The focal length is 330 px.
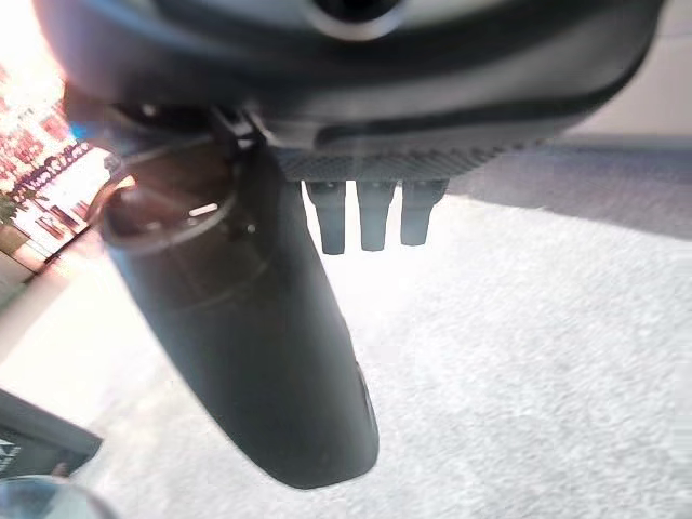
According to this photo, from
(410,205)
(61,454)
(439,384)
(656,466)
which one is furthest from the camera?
(61,454)

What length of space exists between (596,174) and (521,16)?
2.405ft

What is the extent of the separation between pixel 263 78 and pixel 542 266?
1.931ft

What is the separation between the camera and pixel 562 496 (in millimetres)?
328

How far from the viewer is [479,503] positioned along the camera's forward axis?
0.363m

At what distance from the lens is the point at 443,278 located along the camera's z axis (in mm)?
628

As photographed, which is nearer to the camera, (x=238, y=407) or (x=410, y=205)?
(x=238, y=407)

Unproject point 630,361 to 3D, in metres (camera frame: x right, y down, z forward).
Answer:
(0.332, 0.105, 0.375)

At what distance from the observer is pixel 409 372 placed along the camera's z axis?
526mm

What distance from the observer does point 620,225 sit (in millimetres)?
509

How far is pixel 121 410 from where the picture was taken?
884 millimetres

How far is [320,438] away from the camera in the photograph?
77 mm

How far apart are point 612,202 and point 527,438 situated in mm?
424

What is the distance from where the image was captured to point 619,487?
309 millimetres

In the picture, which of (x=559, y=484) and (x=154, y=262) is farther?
(x=559, y=484)

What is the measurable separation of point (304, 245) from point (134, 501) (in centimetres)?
82.5

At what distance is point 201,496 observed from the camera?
0.564m

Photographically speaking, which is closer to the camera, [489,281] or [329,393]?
[329,393]

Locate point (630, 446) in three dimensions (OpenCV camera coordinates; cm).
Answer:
(29.0, 17.7, 32.5)

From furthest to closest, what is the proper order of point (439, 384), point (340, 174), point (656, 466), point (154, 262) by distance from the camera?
point (439, 384)
point (656, 466)
point (340, 174)
point (154, 262)

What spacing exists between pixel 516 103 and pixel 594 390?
0.446 metres

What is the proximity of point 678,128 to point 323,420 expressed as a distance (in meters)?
0.649

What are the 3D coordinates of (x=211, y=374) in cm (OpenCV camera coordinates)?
(-2.6, 2.1, 6.6)
